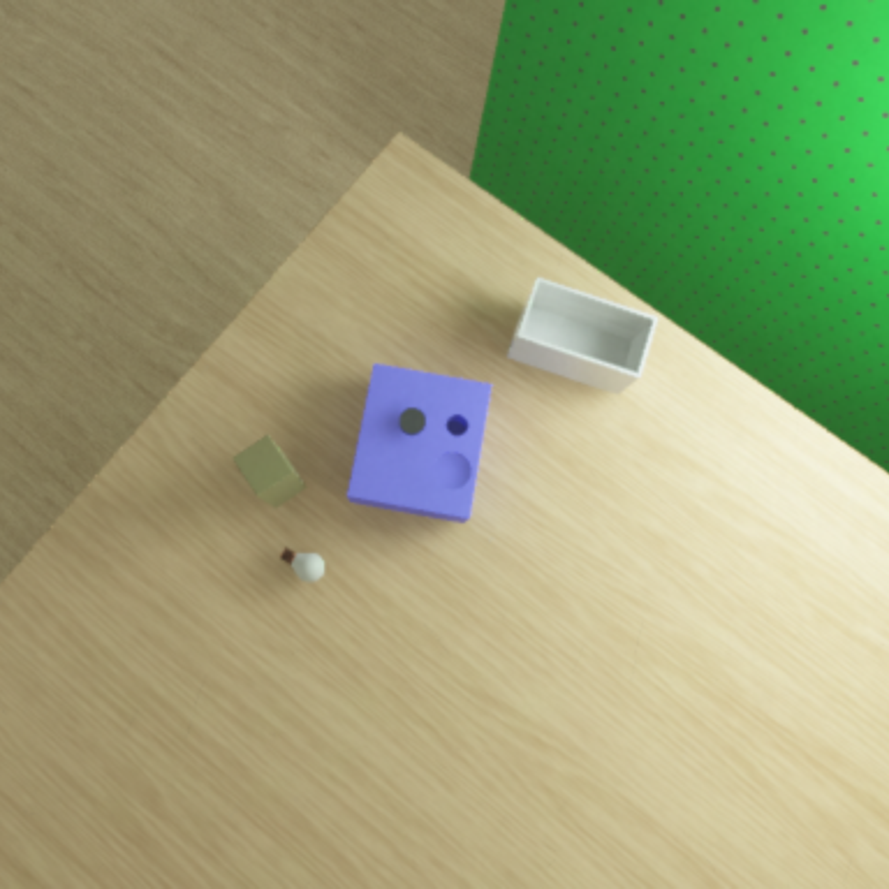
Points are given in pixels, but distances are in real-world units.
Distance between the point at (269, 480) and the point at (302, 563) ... 4 inches
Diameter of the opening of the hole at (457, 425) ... 1 inch
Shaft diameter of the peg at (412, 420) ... 1 inch
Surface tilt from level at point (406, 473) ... 0 deg
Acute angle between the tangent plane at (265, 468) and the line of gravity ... 90 deg
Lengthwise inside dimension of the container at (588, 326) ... 5 inches
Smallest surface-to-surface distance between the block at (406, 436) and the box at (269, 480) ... 2 inches
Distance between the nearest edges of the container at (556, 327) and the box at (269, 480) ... 10 inches
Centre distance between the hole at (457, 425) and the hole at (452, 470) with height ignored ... 2 inches
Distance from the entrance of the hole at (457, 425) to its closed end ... 1 inch
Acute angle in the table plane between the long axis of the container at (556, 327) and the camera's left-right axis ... 19 deg
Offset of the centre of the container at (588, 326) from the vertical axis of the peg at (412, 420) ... 8 inches
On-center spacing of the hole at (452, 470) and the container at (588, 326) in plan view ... 8 inches
